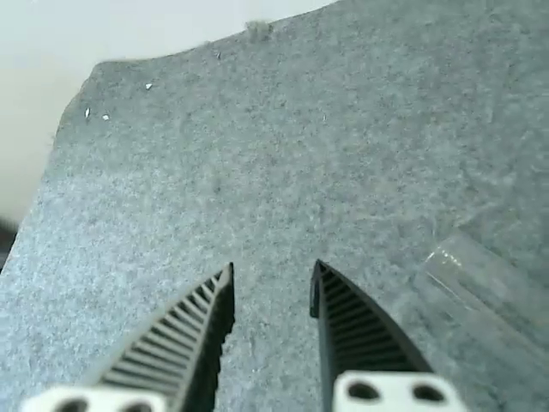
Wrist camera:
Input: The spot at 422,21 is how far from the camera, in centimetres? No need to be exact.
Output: ~36 centimetres.
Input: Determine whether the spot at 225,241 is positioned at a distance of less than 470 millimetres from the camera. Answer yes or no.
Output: Yes.
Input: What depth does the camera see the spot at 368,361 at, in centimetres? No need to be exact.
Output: ~9 centimetres.
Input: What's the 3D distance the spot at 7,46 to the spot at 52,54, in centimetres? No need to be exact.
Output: ~6 centimetres.
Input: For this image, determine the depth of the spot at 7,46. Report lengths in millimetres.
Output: ~569 millimetres.
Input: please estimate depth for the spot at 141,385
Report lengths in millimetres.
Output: ~78 millimetres.
